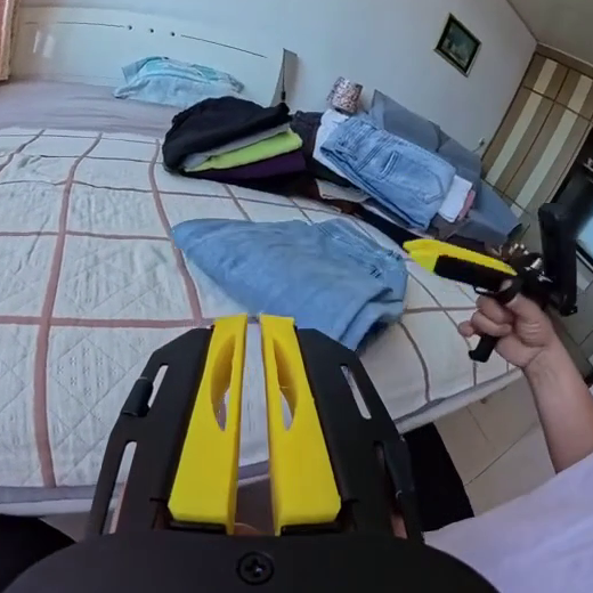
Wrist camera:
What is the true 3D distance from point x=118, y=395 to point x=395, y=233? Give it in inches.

It's about 35.7 in.

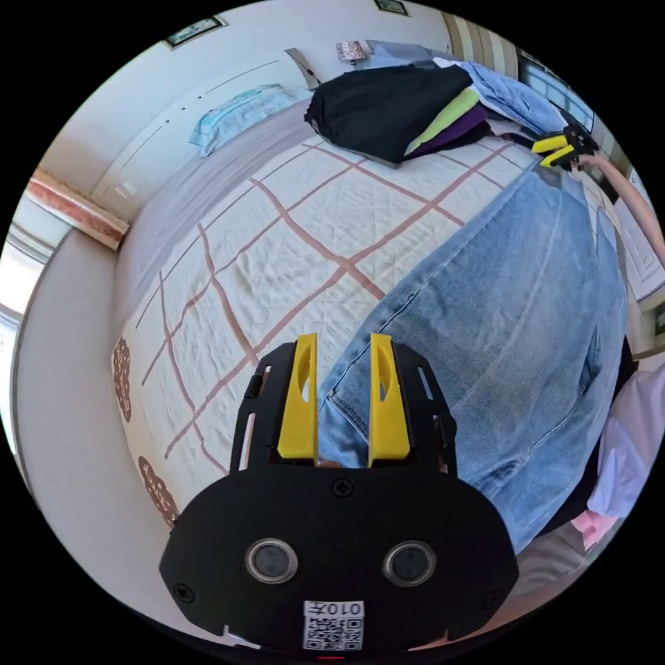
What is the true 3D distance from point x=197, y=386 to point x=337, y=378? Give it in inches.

It's about 11.1 in.

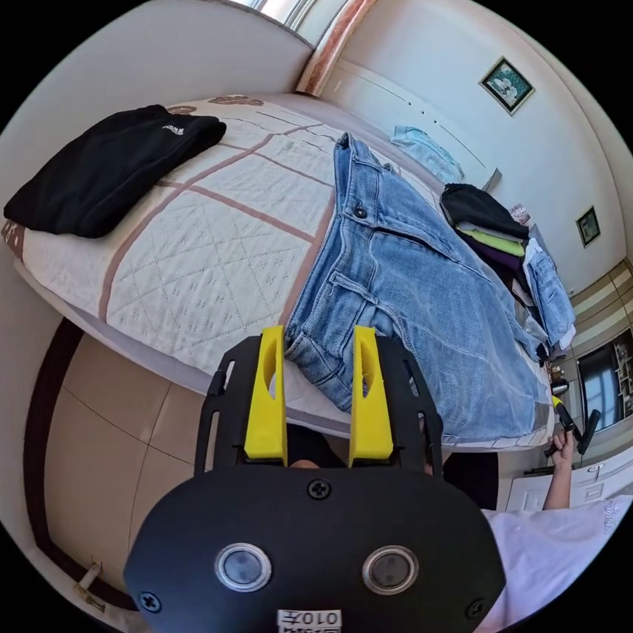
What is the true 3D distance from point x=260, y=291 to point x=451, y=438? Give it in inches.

It's about 13.2 in.

